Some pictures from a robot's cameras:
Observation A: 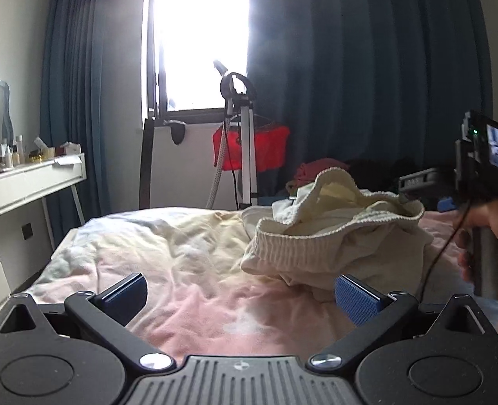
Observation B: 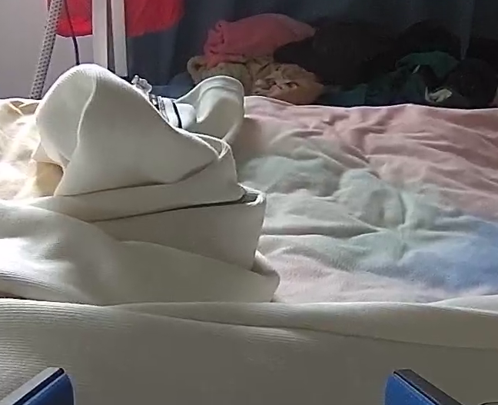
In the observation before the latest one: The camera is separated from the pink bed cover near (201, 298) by 0.39 meters.
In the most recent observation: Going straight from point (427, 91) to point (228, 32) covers 0.53 meters.
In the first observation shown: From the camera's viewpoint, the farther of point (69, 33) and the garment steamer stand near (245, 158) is point (69, 33).
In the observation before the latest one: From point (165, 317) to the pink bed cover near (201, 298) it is 0.07 meters.
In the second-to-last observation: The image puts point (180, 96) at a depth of 1.77 meters.
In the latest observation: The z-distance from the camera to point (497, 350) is 0.29 meters.
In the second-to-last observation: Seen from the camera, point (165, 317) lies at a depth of 0.33 meters.
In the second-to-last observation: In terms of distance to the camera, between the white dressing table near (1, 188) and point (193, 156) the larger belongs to point (193, 156).
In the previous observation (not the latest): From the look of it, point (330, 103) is 1.57 meters from the camera.
